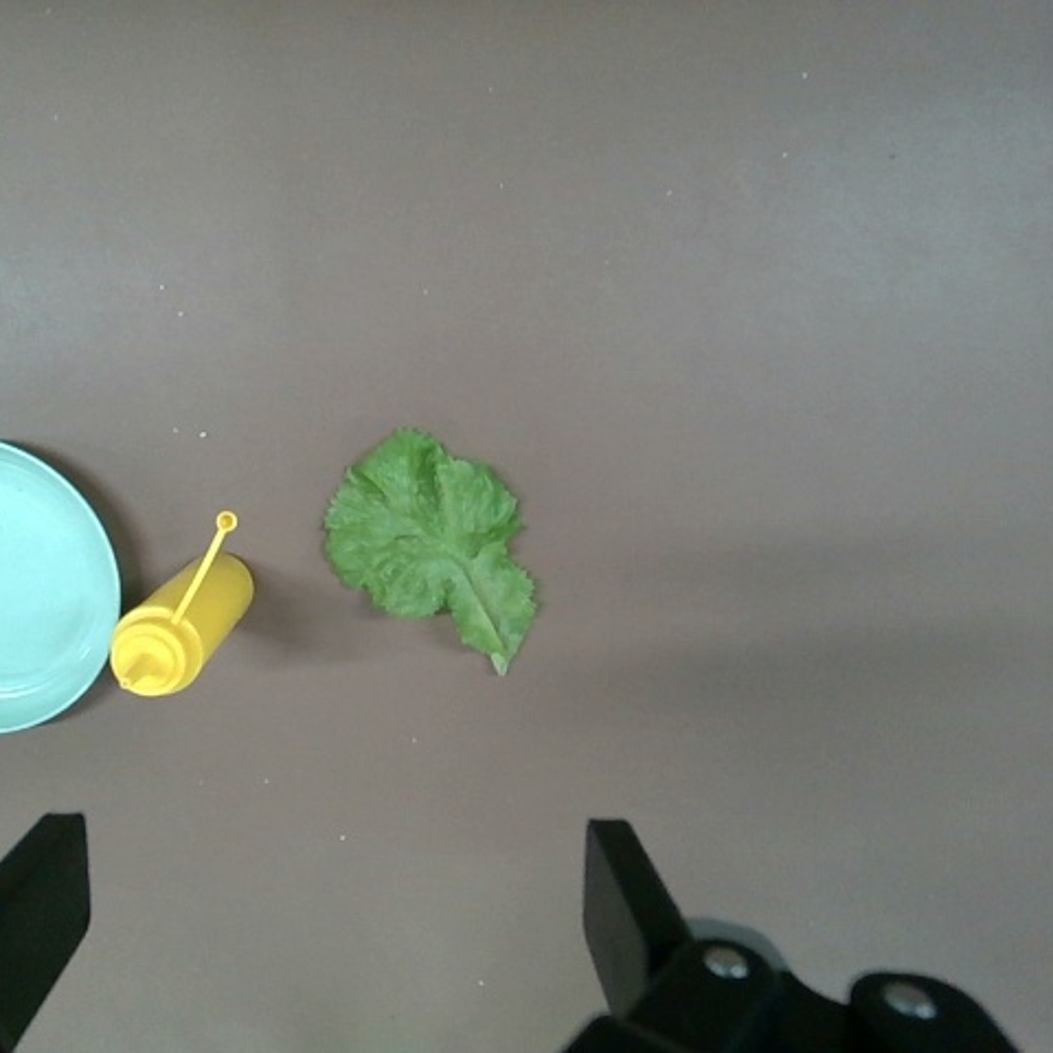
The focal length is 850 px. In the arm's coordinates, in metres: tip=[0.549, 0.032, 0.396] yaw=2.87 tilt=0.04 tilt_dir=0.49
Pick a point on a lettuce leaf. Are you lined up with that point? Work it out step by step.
Lettuce leaf: at (422, 521)
Spot straight below the gripper: (395, 537)
Gap right in the picture: about 0.018 m
Gap up in the picture: about 0.011 m
Picture right, in the arm's axes = (cos(yaw), sin(yaw)) = (cos(2.87), sin(2.87)) = (-0.963, 0.268)
Picture up, in the arm's axes = (-sin(yaw), cos(yaw)) = (-0.268, -0.963)
Move = gap right * picture right + gap up * picture up = 0.018 * (-0.963, 0.268) + 0.011 * (-0.268, -0.963) = (-0.020, -0.006) m
New position = tip + move = (0.549, 0.032) + (-0.020, -0.006) = (0.529, 0.026) m
Length of the move = sqrt((-0.020)^2 + (-0.006)^2) = 0.021 m
Lined up (within 0.02 m)? 0.021 >= 0.02, so no
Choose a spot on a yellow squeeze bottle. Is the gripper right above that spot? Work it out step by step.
Yellow squeeze bottle: at (167, 637)
Spot straight below the gripper: (395, 537)
Gap right in the picture: about -0.107 m
Gap up in the picture: about -0.027 m
Picture right, in the arm's axes = (cos(yaw), sin(yaw)) = (cos(2.87), sin(2.87)) = (-0.963, 0.268)
Picture up, in the arm's axes = (-sin(yaw), cos(yaw)) = (-0.268, -0.963)
Move = gap right * picture right + gap up * picture up = -0.107 * (-0.963, 0.268) + (-0.027) * (-0.268, -0.963) = (0.110, -0.003) m
New position = tip + move = (0.549, 0.032) + (0.110, -0.003) = (0.659, 0.029) m
Length of the move = sqrt(0.110^2 + (-0.003)^2) = 0.110 m
Lined up (within 0.02 m)? 0.110 >= 0.02, so no
